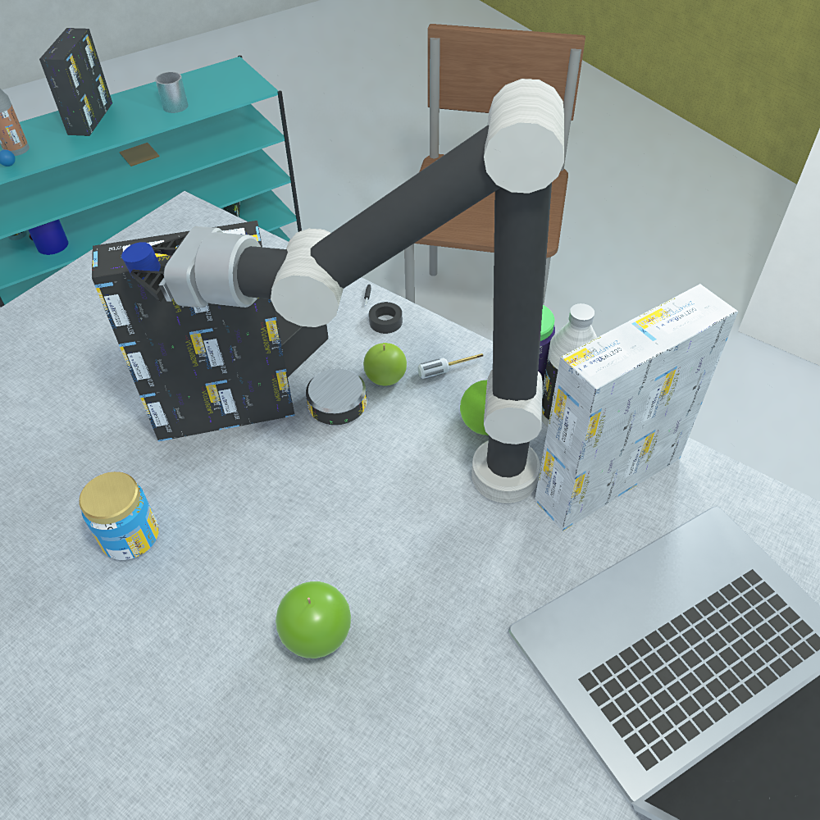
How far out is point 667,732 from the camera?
2.750ft

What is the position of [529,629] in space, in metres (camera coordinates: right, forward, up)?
(0.136, 0.916, -0.250)

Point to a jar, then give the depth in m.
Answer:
[119, 515], 0.930 m

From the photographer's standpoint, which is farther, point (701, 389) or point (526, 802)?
point (701, 389)

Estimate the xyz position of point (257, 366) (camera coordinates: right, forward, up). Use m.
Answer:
(-0.201, 1.057, 0.057)

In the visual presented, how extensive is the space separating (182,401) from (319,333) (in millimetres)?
245

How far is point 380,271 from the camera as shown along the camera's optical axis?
2.812 meters

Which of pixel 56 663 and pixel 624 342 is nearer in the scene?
pixel 624 342

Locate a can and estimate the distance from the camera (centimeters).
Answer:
[336, 397], 112.1 centimeters

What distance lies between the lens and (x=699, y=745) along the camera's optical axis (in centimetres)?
82.9

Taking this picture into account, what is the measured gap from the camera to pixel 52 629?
0.938 m

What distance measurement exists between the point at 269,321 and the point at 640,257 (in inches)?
83.99

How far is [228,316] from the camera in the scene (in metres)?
0.983

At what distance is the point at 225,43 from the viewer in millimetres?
3972

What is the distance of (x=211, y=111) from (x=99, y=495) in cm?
152.7

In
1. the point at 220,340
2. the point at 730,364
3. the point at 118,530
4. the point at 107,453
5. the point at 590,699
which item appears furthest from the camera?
the point at 730,364

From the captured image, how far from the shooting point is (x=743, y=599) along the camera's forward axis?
3.067 feet

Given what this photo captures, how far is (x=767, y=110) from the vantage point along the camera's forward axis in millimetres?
3085

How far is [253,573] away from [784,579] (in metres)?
0.636
